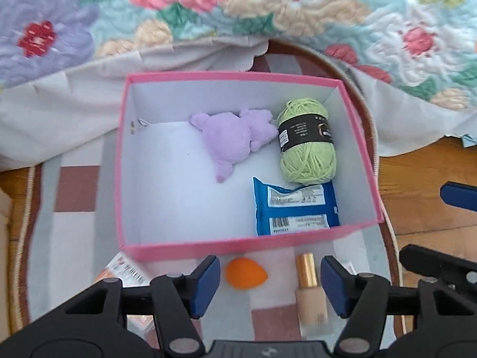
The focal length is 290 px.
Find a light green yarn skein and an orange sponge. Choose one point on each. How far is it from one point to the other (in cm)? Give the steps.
Light green yarn skein: at (308, 162), depth ≈ 37.3 cm
Orange sponge: at (244, 274), depth ≈ 33.4 cm
Offset across the image ≈ 15.8 cm
Depth offset = 37.3 - 33.4 = 3.9 cm
Total distance = sqrt(offset across the image^2 + depth offset^2) = sqrt(15.8^2 + 3.9^2) = 16.3 cm
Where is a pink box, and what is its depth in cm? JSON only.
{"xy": [173, 211], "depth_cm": 36.6}
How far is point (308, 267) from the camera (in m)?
0.37
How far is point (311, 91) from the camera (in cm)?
39.1
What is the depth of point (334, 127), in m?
0.41
